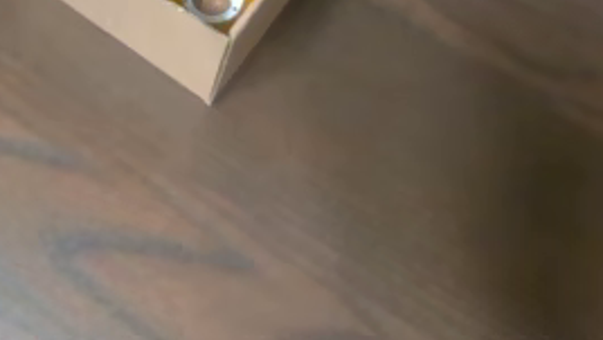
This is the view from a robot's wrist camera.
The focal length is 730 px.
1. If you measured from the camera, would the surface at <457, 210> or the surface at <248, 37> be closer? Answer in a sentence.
Of the surface at <457, 210> and the surface at <248, 37>, the lower depth value goes to the surface at <248, 37>.
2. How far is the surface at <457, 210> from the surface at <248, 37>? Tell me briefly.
Straight-line distance, the surface at <457, 210> to the surface at <248, 37>: 16.4cm.
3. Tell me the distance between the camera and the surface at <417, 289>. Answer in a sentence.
The distance from the camera to the surface at <417, 289> is 43.2cm.
